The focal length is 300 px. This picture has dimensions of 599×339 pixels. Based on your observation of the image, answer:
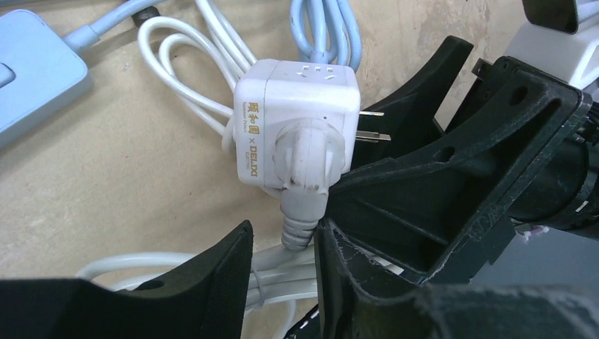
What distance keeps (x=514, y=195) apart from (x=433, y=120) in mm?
83

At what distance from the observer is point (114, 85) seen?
0.20m

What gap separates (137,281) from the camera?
0.664 ft

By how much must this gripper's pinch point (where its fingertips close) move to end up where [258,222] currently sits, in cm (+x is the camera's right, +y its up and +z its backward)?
(-2.8, -1.6, -9.6)

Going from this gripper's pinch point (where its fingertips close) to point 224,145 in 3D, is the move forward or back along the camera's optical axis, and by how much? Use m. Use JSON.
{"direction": "forward", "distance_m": 0.069}

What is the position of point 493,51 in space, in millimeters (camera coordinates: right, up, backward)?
(248, 158, -393)

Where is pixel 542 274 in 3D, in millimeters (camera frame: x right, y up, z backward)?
(341, -147, -430)

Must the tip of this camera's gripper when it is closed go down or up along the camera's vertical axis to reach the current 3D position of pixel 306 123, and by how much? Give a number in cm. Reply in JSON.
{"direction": "up", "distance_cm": 4.5}

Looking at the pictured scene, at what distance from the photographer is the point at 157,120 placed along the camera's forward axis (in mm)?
211

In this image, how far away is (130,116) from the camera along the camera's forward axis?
0.20 meters

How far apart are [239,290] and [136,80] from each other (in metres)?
0.17

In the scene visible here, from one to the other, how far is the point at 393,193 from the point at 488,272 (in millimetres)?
317

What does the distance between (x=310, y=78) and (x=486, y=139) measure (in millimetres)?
77

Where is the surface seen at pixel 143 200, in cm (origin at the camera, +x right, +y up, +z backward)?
(-11.0, -1.9, -20.6)

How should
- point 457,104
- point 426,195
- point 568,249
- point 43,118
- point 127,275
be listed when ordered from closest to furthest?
1. point 426,195
2. point 43,118
3. point 127,275
4. point 457,104
5. point 568,249

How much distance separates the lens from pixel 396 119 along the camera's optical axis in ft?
0.64

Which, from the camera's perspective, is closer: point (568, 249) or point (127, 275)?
point (127, 275)

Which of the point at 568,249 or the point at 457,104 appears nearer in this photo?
the point at 457,104

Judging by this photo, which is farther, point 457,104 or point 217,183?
point 457,104

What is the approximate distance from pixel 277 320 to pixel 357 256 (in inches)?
7.17

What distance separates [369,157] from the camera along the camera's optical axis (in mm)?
205

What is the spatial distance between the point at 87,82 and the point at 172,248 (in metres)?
0.12

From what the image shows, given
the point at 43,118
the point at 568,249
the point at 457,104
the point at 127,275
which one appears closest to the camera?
the point at 43,118

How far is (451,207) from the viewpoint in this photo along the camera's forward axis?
0.463 feet

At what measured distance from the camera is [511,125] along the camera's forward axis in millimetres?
110

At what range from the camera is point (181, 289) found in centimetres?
6.7

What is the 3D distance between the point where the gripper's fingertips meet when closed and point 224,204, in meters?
0.10
